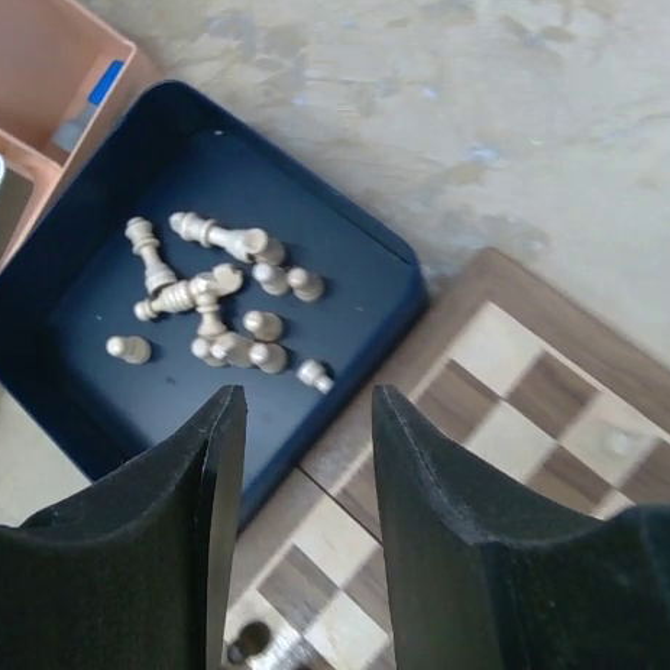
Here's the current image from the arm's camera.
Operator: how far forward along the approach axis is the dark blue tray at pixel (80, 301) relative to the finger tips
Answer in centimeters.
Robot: 17.4 centimeters
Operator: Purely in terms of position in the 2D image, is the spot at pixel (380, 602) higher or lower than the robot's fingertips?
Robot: Lower
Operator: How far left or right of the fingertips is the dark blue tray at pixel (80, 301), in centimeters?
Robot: 14.2 centimeters to the left
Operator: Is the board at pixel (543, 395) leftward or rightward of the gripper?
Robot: Right
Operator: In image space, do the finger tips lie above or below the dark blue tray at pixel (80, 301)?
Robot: Below
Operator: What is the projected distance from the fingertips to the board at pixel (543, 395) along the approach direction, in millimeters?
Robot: 76 millimeters
